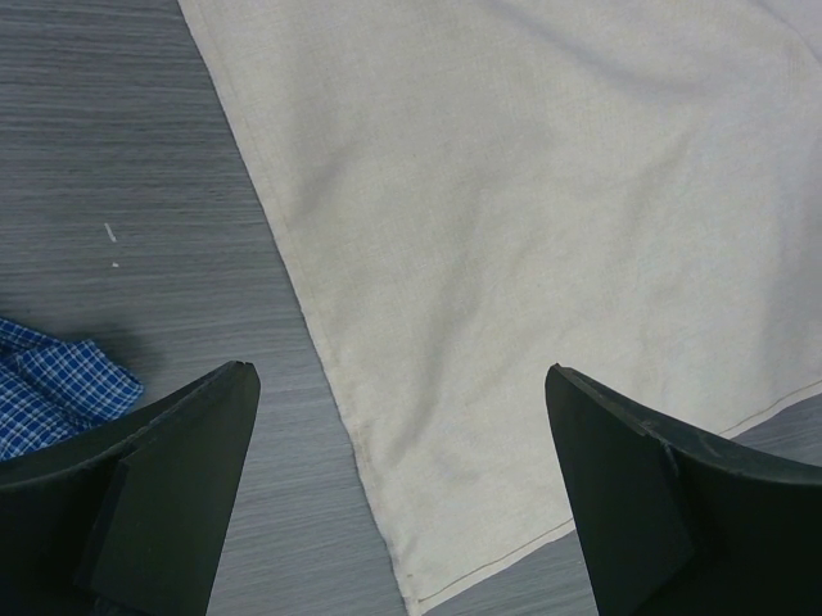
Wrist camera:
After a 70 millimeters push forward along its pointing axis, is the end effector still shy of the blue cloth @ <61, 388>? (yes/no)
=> No.
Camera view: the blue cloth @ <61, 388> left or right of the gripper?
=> Left.
